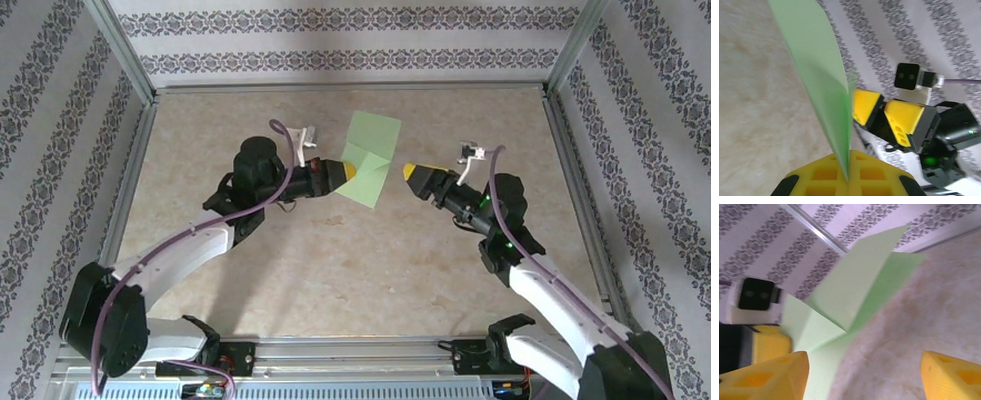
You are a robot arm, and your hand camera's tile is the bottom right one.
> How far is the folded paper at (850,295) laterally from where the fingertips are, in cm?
1.2 centimeters to the left
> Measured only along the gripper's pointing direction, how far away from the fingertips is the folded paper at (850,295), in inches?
2.7 inches
